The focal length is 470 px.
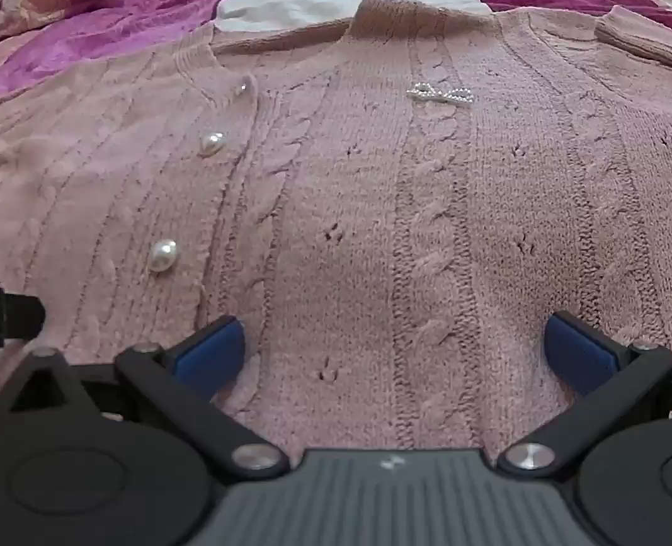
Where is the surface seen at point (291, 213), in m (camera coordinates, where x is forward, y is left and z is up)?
(0.172, 0.017, 0.022)

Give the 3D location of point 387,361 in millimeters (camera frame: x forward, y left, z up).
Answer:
(133, -14, -26)

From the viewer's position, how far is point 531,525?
4.5 cm

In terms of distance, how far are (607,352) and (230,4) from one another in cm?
50.0

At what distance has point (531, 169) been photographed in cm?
17.0

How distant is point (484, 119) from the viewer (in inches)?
7.97

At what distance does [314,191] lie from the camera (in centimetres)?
17.8

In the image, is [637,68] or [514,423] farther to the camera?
[637,68]

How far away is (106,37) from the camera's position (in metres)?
0.458

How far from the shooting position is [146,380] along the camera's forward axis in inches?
3.13

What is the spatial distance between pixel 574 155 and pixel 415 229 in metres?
0.079

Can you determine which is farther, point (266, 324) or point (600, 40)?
point (600, 40)

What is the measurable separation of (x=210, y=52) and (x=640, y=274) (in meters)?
0.325

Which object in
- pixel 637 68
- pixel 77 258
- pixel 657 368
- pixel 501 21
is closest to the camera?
pixel 657 368

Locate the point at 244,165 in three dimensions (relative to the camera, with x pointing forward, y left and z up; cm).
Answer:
(19.4, 4.0, 4.5)

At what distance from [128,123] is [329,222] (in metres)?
0.178

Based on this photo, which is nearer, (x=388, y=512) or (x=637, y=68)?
(x=388, y=512)

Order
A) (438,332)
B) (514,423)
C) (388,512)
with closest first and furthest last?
(388,512) → (514,423) → (438,332)

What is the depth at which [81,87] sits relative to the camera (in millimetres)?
328

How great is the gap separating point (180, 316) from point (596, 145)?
17.9cm

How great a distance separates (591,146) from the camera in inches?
6.78

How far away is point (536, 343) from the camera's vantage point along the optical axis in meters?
0.127

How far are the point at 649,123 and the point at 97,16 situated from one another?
731 mm
